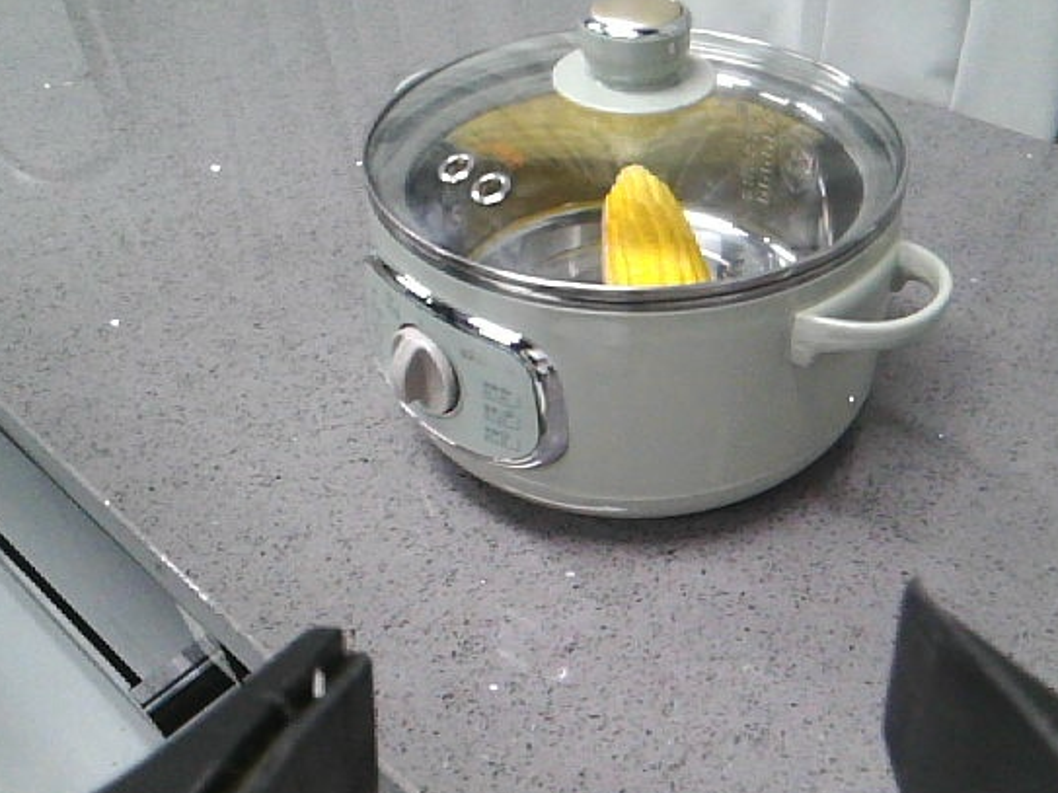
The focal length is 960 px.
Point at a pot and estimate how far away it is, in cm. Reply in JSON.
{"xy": [597, 398], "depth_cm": 36.9}
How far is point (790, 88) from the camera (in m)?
0.472
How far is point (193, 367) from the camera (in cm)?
53.2
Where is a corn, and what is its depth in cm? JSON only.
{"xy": [647, 238], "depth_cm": 44.9}
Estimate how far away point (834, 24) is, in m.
0.770
